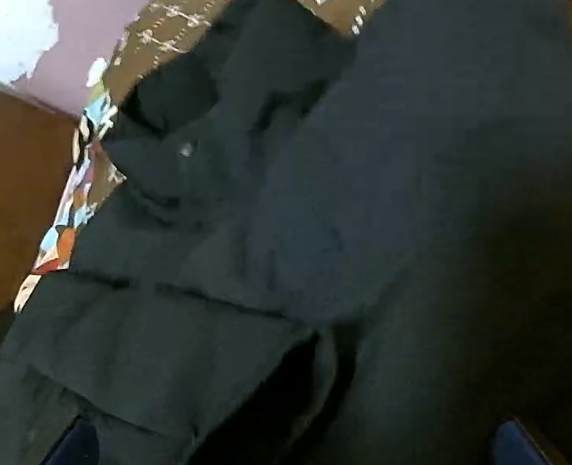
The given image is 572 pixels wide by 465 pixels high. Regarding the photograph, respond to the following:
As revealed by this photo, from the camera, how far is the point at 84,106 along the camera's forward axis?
1.48 metres

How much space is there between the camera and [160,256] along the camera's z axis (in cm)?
37.2

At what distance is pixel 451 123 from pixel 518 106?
0.03m

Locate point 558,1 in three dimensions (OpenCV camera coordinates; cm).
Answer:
(11.9, -10.6, 16.8)

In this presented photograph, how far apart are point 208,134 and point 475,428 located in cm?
29.3

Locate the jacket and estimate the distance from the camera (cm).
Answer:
[421, 208], 17.5 cm

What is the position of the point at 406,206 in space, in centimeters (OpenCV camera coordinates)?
(4.7, -1.1, 18.1)

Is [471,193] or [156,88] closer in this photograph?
[471,193]

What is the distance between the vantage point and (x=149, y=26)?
842 millimetres

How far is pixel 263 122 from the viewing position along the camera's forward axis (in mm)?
321

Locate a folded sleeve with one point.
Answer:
[180, 378]

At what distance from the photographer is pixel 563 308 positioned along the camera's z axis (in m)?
0.13

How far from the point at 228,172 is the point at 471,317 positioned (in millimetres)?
237

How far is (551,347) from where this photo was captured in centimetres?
13.2

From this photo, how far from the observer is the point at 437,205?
16.9 centimetres

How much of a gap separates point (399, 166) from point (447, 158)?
0.93 inches

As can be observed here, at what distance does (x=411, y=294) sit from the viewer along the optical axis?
16.3cm

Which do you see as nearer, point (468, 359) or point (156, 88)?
point (468, 359)

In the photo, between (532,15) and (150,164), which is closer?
(532,15)
